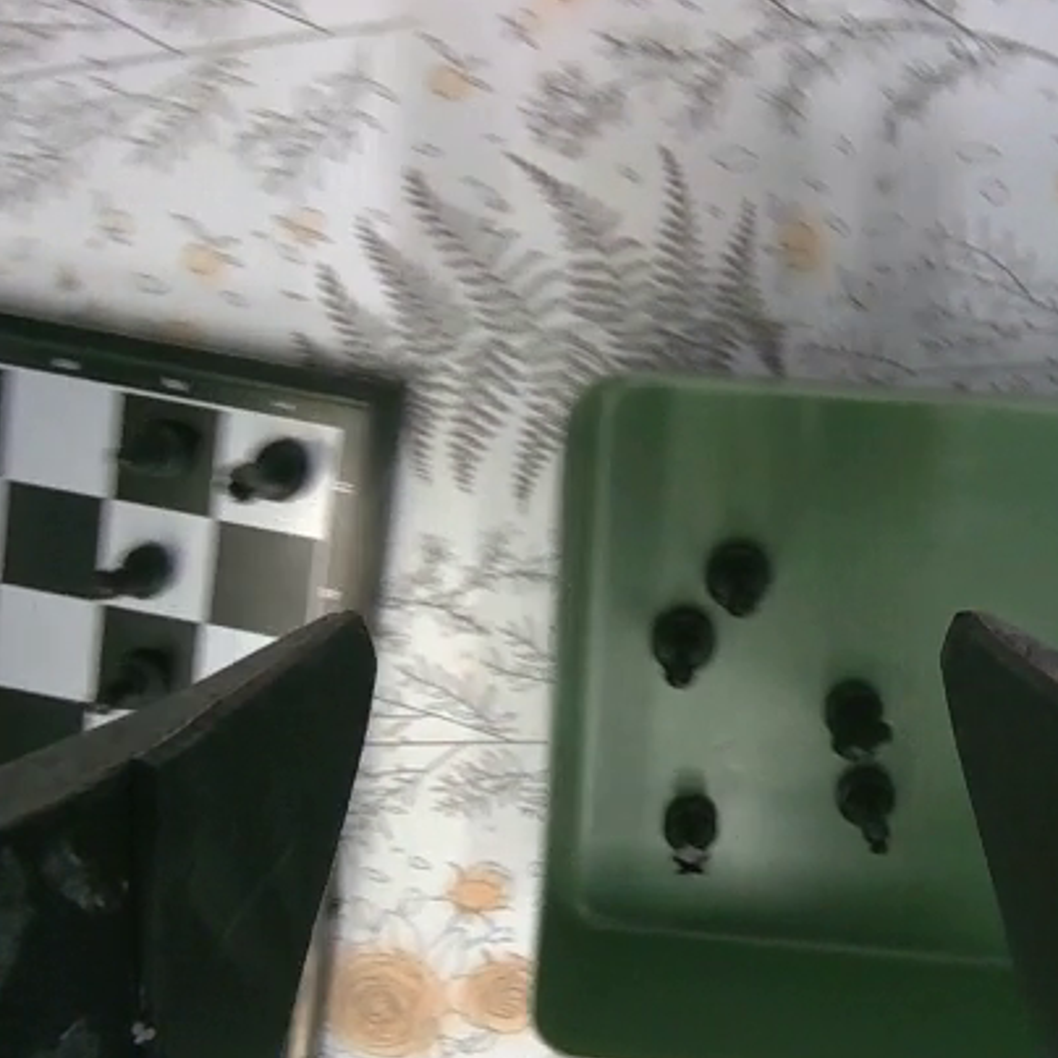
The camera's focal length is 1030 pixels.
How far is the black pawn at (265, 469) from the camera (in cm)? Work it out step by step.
Actual size ≈ 2.1 cm
Edge pixels: (233, 471), (311, 467)
Apparent size = √((311 - 233)² + (471 - 467)²) = 78 px
Distance = focal length · actual size / apparent size = 1030 · 2.1 / 78 = 27.7 cm
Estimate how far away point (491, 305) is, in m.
0.29
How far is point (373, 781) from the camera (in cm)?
32.3
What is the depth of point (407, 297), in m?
0.29
